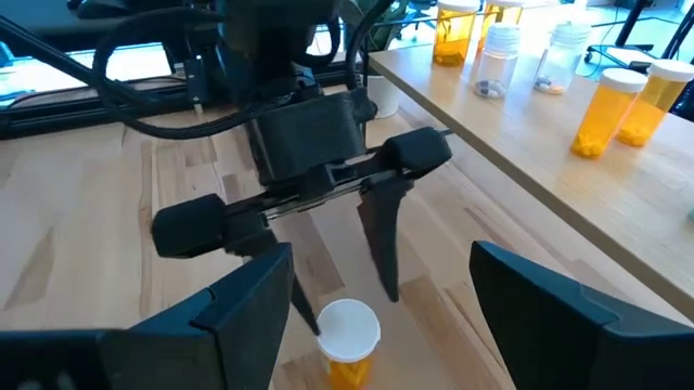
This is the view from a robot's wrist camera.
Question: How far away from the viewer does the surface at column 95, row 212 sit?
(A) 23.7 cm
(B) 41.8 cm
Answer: (B)

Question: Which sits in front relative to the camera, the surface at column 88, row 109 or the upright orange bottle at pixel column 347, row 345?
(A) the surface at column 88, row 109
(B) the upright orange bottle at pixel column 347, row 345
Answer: (B)

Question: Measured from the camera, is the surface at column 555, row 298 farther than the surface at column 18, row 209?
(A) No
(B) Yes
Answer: (A)

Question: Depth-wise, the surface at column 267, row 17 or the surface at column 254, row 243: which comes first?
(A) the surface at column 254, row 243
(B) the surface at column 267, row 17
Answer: (B)

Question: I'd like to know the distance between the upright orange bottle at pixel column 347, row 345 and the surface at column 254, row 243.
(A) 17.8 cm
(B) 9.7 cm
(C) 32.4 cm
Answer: (B)

